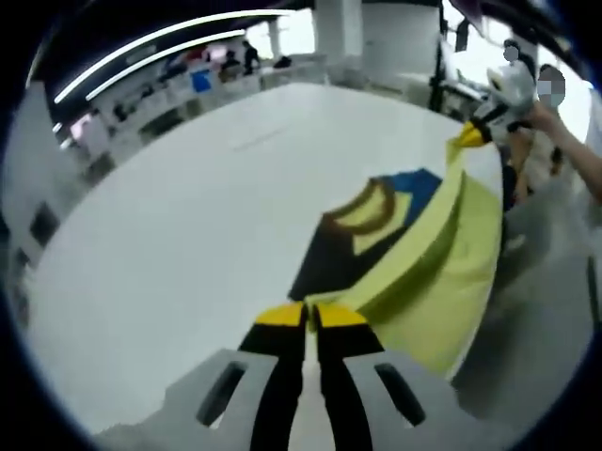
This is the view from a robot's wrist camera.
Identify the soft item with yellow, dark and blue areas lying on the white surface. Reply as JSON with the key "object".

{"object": "garment"}

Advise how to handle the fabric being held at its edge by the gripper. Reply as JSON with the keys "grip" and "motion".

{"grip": "pinch the fabric edge firmly between the fingertips", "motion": "move slowly and keep the cloth lightly taut without overstretching it"}

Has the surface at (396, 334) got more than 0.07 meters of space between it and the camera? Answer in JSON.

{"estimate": true}

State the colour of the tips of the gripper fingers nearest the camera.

The tips of the gripper fingers are yellow.

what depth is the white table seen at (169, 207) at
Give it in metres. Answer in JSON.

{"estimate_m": 0.334}

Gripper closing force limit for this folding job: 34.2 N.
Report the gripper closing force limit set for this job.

The gripper closing force limit is 34.2 N.

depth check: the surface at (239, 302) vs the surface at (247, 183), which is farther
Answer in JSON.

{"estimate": "surface at (247, 183)"}

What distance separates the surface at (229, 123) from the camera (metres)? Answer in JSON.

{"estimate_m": 0.611}

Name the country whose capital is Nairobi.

Kenya

